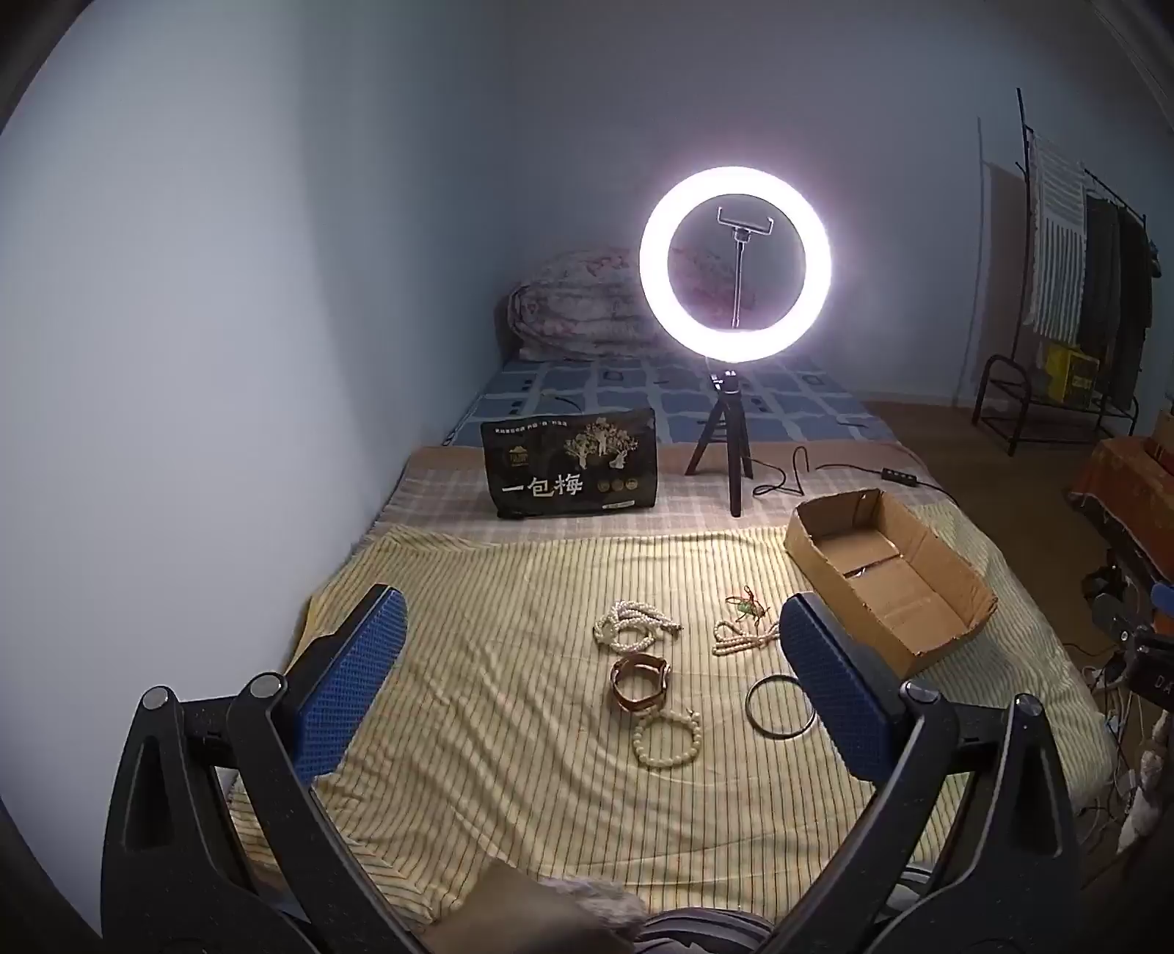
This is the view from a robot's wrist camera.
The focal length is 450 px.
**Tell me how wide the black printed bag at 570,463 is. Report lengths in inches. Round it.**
6 inches, roughly.

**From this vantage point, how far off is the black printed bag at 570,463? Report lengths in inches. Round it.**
Somewhere near 25 inches.

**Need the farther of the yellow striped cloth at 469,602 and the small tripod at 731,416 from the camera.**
the small tripod

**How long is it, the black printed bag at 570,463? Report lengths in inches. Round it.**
9 inches.

